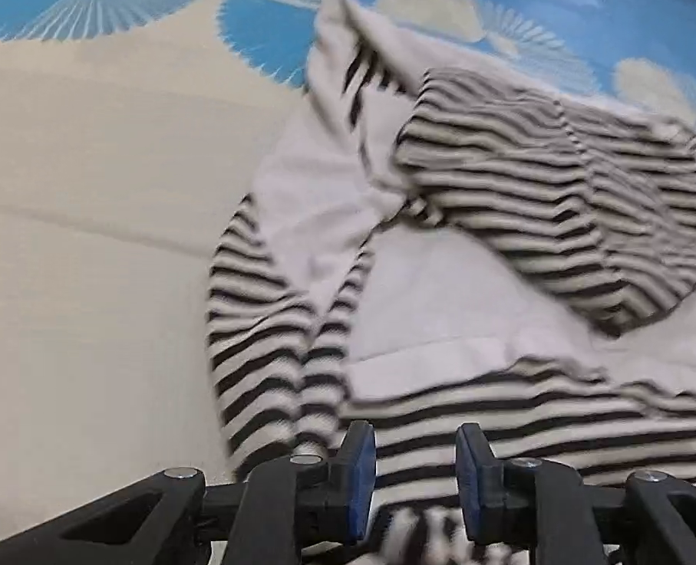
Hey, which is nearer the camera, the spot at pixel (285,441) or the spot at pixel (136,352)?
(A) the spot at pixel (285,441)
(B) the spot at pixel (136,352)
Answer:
A
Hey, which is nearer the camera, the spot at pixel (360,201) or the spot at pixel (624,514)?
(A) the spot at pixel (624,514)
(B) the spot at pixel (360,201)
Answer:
A
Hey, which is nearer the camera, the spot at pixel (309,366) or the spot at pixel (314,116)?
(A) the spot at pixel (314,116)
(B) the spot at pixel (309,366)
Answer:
B
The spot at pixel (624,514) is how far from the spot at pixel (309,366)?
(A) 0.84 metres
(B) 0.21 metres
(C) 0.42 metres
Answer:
B
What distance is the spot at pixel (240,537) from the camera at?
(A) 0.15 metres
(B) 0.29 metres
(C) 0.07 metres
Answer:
C
